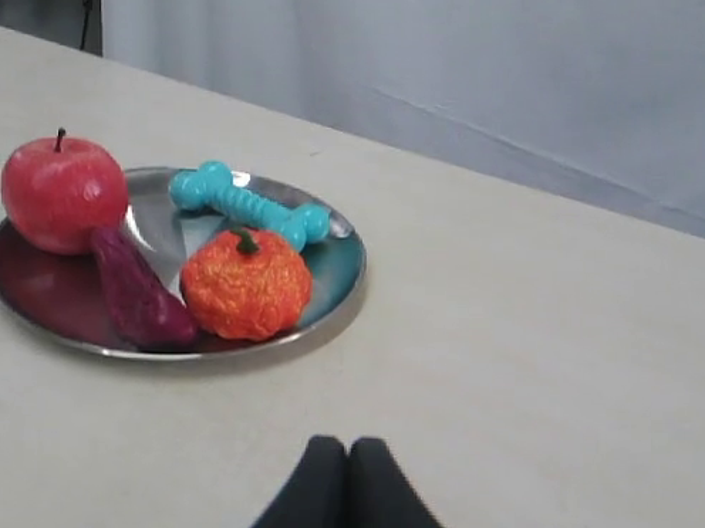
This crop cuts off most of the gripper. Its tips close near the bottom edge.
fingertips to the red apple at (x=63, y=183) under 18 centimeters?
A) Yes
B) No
B) No
